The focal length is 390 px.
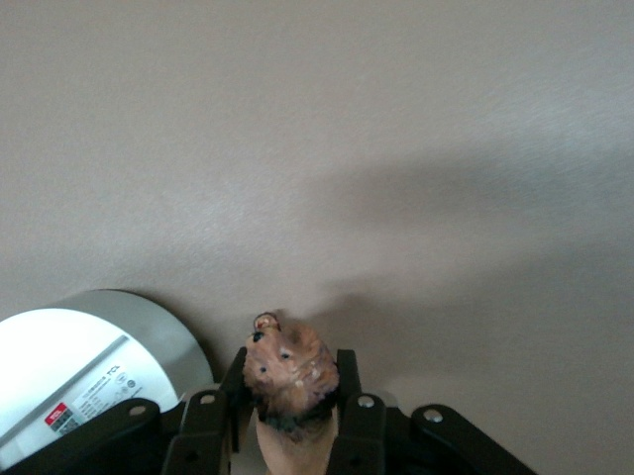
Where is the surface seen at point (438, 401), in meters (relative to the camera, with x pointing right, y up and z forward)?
(0.059, -0.080, 0.192)

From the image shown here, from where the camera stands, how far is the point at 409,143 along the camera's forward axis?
0.182 m

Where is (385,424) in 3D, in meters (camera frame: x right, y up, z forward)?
(0.019, -0.053, 0.110)

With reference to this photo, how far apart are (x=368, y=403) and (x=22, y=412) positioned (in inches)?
6.88

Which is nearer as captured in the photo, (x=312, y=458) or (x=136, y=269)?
(x=312, y=458)

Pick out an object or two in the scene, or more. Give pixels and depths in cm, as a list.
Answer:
- lion statue [290,375]: 12.4 cm
- white disc [84,371]: 17.8 cm

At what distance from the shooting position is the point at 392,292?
18.9cm

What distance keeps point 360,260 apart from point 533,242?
0.082 m

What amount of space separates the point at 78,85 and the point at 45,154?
4.0 cm

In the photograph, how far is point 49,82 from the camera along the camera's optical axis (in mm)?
196

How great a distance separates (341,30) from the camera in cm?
17.9

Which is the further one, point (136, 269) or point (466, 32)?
point (136, 269)

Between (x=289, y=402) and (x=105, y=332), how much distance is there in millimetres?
99

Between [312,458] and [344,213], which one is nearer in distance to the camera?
[312,458]

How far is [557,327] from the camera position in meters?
0.183

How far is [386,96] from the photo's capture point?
0.180 meters

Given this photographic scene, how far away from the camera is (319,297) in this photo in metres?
0.193

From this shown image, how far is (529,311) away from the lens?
0.183 meters
